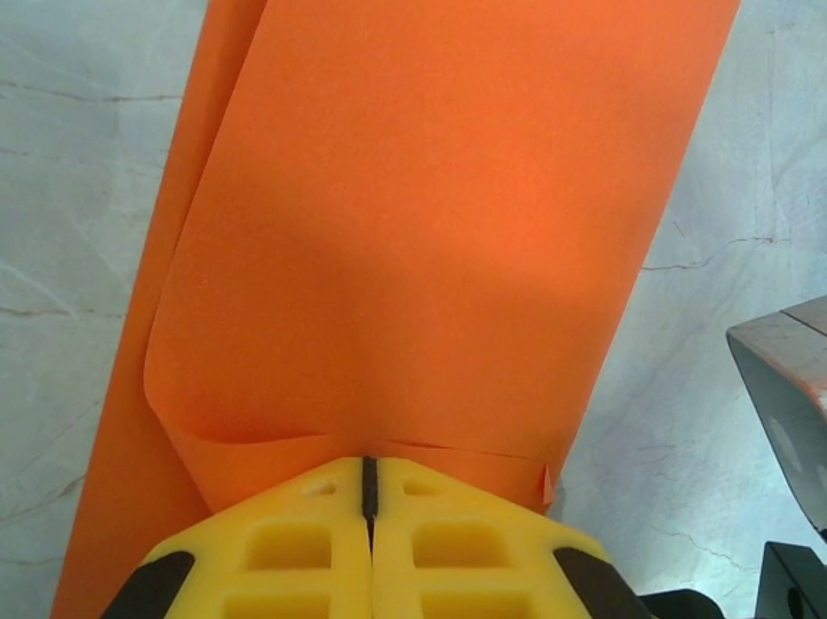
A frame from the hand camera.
- I'm trying to aim at the orange sheet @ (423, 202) — tell me the sideways and up/down shift. A rough figure will do. Say it as you would aloud.
- Right one centimetre, up four centimetres
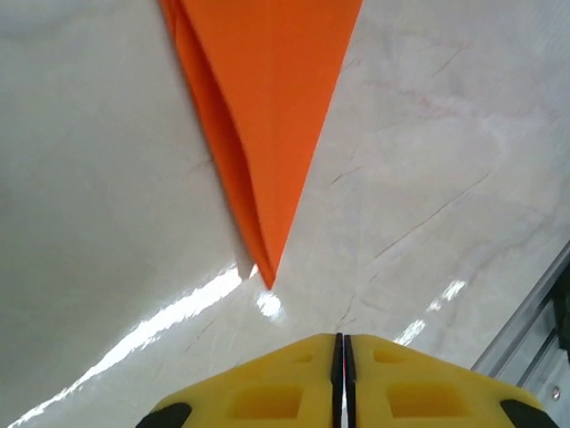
- I'm trying to aim at the orange sheet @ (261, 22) — tell me the sideways and up/down shift. A rough figure will do. Say it as you would aloud.
- Left three centimetres, up six centimetres
